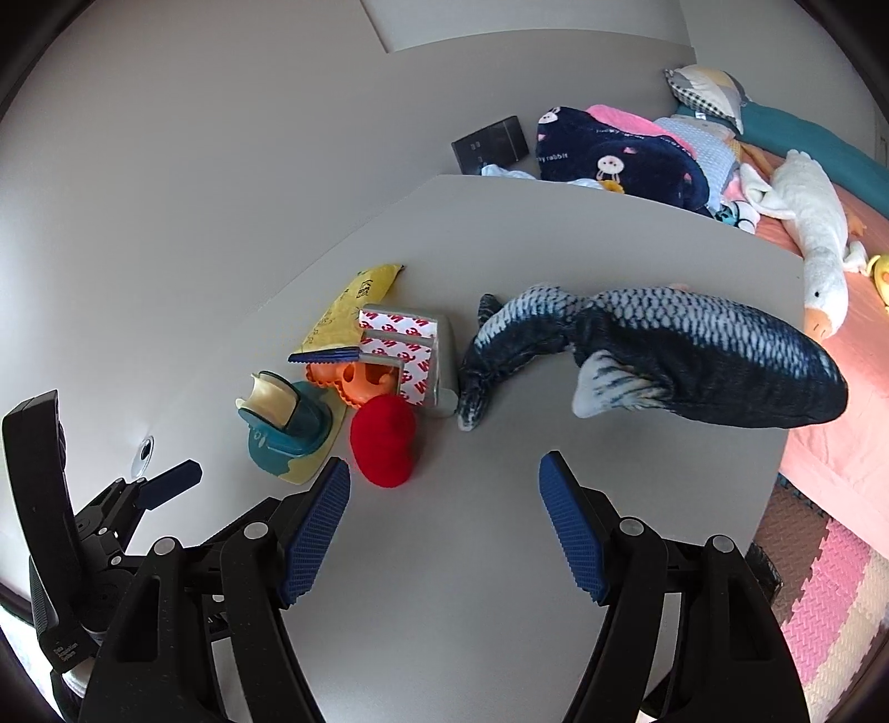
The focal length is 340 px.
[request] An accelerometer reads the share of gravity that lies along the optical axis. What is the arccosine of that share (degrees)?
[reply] 44 degrees
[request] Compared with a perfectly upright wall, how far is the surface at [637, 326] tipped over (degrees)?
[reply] 87 degrees
